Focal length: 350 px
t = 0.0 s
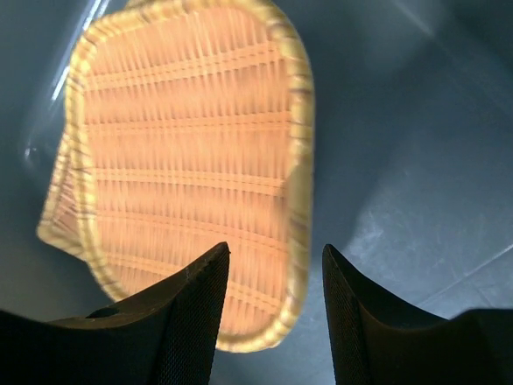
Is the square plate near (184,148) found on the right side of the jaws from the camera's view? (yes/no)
no

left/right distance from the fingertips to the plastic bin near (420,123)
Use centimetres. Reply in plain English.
The lateral offset of the plastic bin near (420,123) from the gripper fingertips is 8.4 centimetres to the right.

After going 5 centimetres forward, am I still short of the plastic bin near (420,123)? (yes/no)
yes

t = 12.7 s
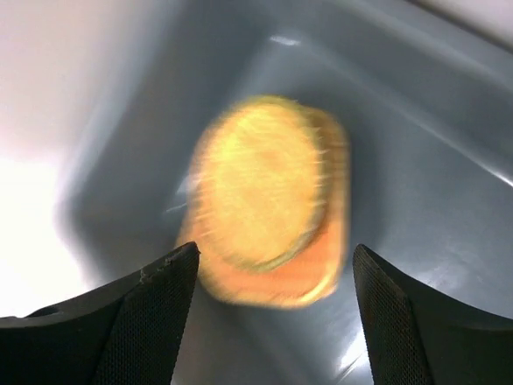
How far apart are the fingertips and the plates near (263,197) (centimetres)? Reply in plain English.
The gap from the gripper tips to the plates near (263,197) is around 21.2 centimetres.

